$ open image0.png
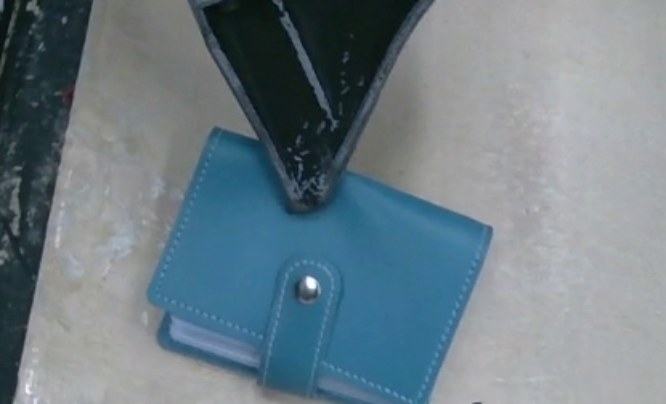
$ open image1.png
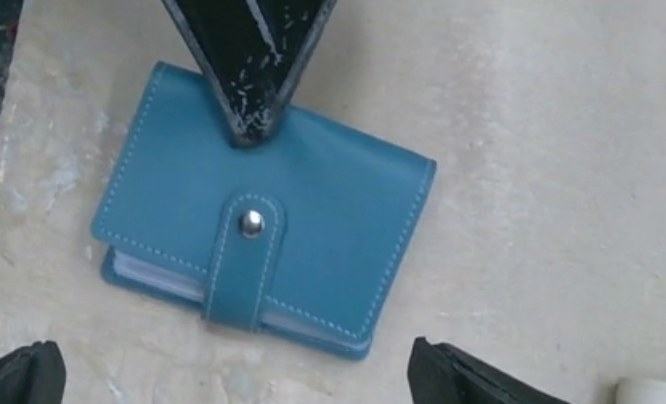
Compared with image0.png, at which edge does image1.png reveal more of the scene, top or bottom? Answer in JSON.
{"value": "bottom"}

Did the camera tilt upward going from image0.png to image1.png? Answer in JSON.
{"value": "no"}

